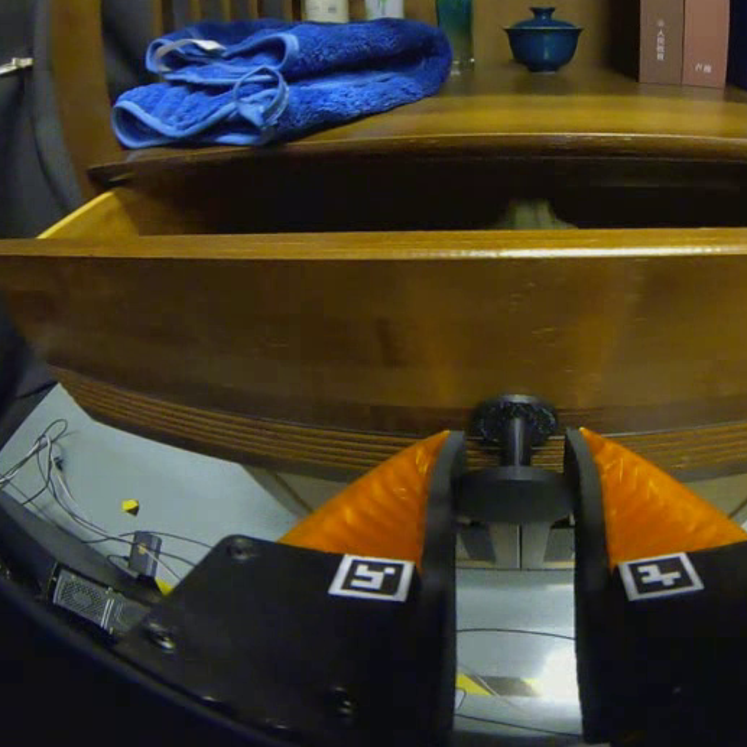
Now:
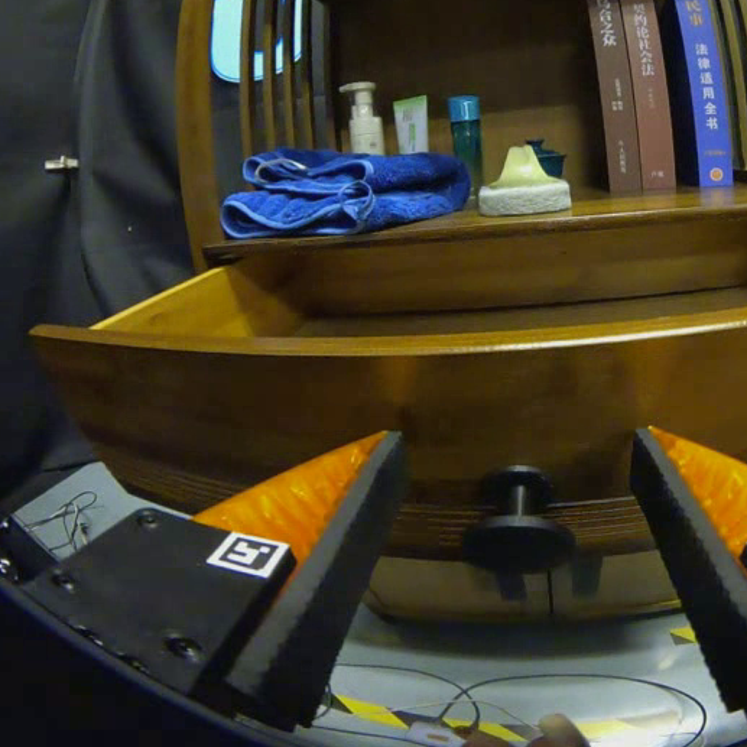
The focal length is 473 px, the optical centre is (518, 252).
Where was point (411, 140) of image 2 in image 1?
[380, 3]
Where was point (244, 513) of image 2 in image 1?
on the gripper
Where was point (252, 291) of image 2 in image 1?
[160, 213]
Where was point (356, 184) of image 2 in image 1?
[266, 69]
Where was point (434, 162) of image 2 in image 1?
[399, 32]
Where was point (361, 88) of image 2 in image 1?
out of view
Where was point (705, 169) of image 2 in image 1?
out of view
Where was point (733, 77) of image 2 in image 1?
out of view
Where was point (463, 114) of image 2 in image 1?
out of view
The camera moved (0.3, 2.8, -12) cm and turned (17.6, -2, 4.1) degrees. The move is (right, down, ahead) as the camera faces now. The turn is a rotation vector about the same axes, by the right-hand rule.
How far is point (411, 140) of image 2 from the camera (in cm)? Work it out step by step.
Same point in image 1: (380, 3)
Lens distortion: too large to triangulate
Depth ≈ 55.8 cm
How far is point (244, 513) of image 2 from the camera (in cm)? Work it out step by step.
Same point in image 1: it moves with the camera, so can't triangulate
Depth ≈ 8.0 cm
